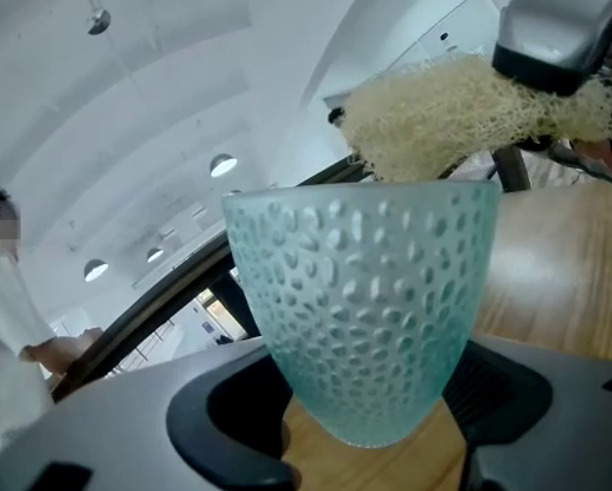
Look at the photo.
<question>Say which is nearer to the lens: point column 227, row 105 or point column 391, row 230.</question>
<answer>point column 391, row 230</answer>
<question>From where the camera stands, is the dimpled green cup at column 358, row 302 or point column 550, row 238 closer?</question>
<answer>dimpled green cup at column 358, row 302</answer>
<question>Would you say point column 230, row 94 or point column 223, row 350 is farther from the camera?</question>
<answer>point column 230, row 94</answer>
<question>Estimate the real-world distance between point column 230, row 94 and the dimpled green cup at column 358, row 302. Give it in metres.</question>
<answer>4.43</answer>
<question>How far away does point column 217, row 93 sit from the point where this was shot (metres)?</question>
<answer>3.08</answer>
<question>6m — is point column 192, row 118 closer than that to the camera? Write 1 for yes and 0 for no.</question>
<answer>1</answer>
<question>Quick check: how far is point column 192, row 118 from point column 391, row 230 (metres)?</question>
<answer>4.32</answer>
